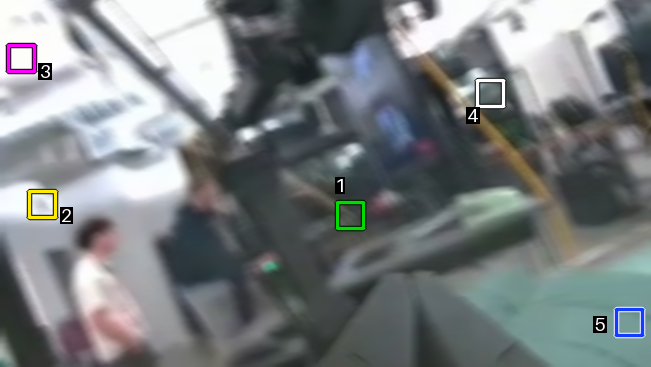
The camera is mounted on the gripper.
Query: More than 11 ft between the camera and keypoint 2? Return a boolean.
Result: true
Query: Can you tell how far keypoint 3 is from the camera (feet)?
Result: Depth: 15.1 ft.
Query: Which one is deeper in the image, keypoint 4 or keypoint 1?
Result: Keypoint 4 is more distant.
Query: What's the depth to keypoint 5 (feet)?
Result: Keypoint 5 sits about 0.7 ft away.
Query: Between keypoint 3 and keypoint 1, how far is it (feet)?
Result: My estimate is 9.4 ft.
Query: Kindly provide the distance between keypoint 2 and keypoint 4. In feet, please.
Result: They're about 13.8 ft apart.
